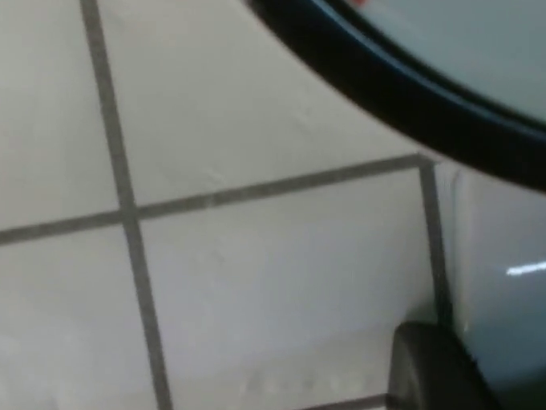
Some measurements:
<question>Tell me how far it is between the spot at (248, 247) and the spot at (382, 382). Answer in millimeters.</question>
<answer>About 31 millimeters.</answer>
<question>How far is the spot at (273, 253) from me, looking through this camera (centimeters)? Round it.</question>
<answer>About 11 centimeters.</answer>
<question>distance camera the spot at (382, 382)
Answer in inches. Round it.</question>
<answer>About 5 inches.</answer>
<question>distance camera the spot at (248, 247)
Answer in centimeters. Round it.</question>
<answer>About 11 centimeters.</answer>
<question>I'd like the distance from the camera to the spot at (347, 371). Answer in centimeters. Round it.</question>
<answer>About 11 centimeters.</answer>
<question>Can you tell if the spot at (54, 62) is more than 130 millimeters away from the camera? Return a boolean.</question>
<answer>False</answer>
